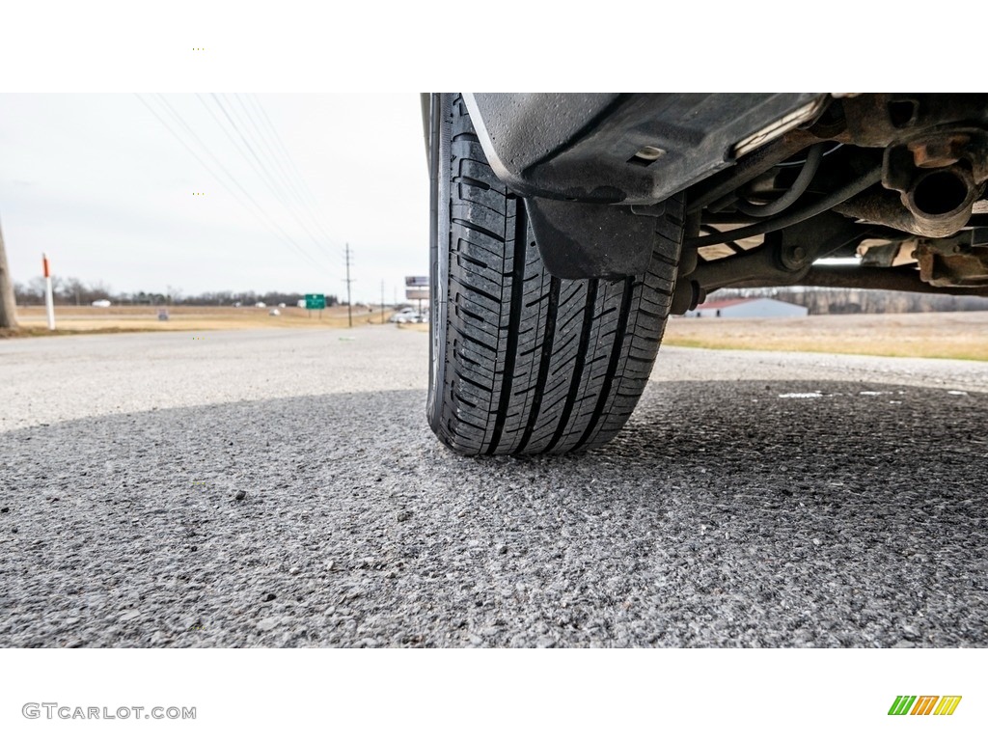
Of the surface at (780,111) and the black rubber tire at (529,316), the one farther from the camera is the black rubber tire at (529,316).
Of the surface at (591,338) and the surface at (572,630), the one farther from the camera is the surface at (591,338).
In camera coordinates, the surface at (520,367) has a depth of 638 millimetres.
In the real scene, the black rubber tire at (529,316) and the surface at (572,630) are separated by 289 millimetres, point to point.
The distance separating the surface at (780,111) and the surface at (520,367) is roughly 336 millimetres.
